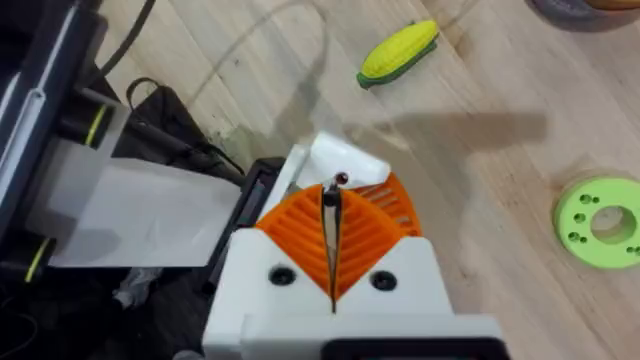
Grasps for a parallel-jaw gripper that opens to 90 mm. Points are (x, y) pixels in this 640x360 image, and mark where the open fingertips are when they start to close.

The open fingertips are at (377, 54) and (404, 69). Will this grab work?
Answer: No

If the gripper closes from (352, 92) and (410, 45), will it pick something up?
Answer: No

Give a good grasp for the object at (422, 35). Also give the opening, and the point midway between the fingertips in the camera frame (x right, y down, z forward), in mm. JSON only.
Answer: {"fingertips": [[382, 32], [411, 80]], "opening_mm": 57, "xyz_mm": [74, -121, 375]}

